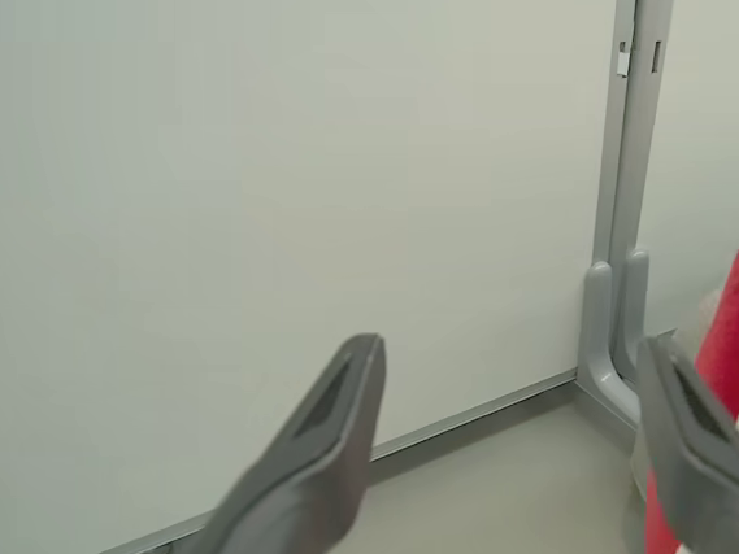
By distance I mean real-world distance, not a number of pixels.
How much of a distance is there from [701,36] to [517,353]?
418 mm

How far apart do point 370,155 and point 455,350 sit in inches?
9.73

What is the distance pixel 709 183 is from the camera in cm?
77.4

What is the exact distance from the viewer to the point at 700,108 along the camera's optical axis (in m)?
0.719

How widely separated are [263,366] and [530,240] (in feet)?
1.019

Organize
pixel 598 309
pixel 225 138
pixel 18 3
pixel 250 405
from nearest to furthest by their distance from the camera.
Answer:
pixel 18 3 < pixel 225 138 < pixel 250 405 < pixel 598 309

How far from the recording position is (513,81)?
609 mm

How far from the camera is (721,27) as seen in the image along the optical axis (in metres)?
0.682

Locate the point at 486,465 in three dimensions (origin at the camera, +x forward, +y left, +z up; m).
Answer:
(0.768, -0.144, -0.234)

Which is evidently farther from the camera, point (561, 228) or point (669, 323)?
point (669, 323)

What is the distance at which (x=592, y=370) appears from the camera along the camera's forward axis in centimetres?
78.6

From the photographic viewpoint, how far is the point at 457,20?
562 millimetres

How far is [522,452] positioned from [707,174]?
42.9cm

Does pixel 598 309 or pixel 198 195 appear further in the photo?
pixel 598 309

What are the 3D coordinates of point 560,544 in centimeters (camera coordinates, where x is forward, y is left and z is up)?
(64.7, -20.4, -29.0)

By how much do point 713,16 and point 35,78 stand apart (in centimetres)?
65.1

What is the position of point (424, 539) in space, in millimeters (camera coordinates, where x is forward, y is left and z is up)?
(679, -59, -287)

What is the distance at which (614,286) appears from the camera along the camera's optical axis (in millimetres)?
769

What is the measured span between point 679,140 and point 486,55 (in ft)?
0.986

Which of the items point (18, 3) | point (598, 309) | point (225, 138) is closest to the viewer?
point (18, 3)

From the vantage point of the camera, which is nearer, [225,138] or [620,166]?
[225,138]

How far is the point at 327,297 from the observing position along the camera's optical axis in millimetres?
617

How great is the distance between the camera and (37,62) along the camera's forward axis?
1.502 feet
